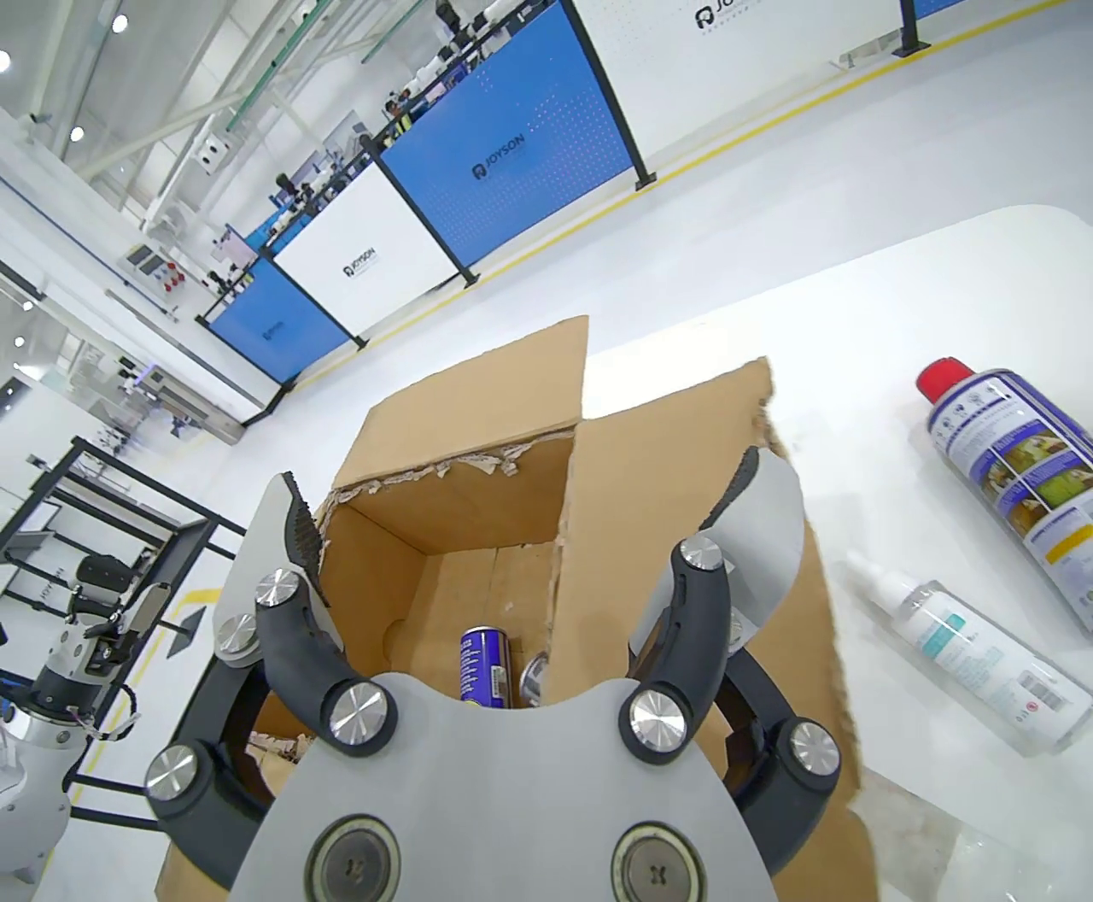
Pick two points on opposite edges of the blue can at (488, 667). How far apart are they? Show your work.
Actual size ≈ 4.8 cm
Endpoints: (459, 667), (513, 667)
Apparent size = 513 - 459 = 54 px
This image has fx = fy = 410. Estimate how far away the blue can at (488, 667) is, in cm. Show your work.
Depth = focal length * actual size / apparent size = 410 * 4.8 / 54 = 36.4 cm
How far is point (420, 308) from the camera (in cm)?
371.5
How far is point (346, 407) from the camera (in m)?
3.262
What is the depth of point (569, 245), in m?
2.716
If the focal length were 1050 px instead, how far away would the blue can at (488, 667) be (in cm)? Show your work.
Depth = focal length * actual size / apparent size = 1050 * 4.8 / 54 = 93.3 cm
